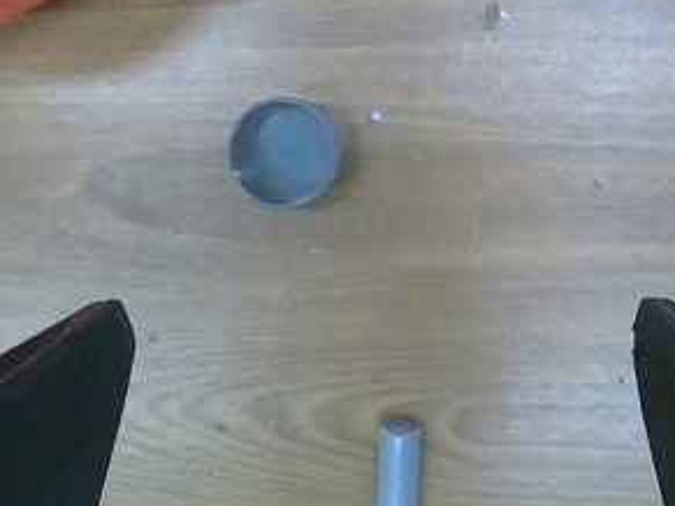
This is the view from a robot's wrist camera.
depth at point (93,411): 5 in
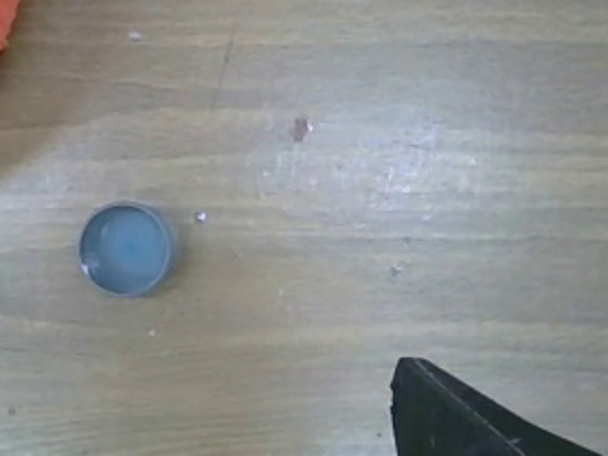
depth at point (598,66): 12 in
